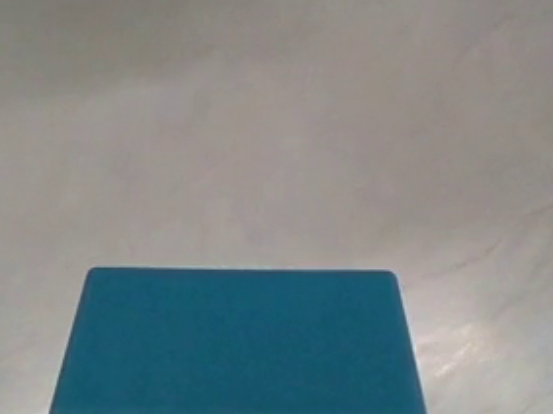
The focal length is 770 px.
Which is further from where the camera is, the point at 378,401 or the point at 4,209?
the point at 4,209

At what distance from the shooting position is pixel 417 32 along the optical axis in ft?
0.656

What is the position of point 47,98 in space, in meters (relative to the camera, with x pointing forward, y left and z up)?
(0.183, 0.056, 0.026)

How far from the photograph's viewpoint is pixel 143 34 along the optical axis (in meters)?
0.184

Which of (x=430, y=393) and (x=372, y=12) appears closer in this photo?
(x=372, y=12)

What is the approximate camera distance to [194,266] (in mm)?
203

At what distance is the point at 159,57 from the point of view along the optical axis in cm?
18.6

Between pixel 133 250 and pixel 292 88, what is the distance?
0.191ft

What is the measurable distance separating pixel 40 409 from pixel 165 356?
14.8 centimetres

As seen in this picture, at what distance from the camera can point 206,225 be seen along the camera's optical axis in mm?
201

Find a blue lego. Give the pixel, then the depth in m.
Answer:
(235,389), 0.069 m

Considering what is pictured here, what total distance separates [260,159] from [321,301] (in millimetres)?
124

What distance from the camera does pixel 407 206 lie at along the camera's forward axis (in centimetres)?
21.2

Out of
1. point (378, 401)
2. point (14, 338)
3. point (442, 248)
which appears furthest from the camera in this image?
point (442, 248)

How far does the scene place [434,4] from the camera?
199 mm

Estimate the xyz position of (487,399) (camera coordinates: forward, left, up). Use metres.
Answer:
(0.235, -0.063, -0.058)

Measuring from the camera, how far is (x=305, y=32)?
0.634 feet
